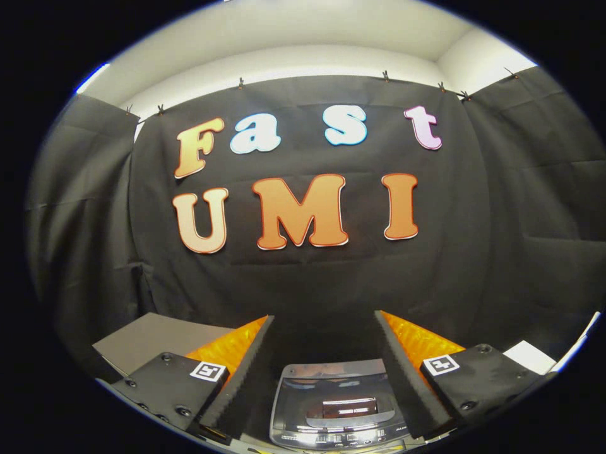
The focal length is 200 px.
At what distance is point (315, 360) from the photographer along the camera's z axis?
82.8 centimetres

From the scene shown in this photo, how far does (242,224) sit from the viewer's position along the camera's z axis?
813mm

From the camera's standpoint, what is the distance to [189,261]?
838 mm

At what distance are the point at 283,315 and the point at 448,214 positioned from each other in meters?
0.94

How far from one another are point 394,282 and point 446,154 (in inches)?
30.59

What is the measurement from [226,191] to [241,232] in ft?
0.70

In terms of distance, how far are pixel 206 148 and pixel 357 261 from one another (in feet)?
2.98

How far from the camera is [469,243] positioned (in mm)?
779

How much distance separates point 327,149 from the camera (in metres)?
0.80

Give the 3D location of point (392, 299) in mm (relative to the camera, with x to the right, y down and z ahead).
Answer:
(406, 382, 812)

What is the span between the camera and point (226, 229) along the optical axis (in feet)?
2.68

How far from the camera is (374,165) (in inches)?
31.02

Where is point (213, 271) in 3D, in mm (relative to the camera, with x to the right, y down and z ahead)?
(-410, 225, 834)

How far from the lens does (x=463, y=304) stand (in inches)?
31.30

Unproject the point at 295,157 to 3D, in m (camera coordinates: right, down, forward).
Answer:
(-0.038, -0.333, 0.803)

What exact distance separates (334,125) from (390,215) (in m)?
0.52

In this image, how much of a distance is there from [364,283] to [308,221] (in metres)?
0.39

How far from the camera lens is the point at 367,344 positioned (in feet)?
2.69
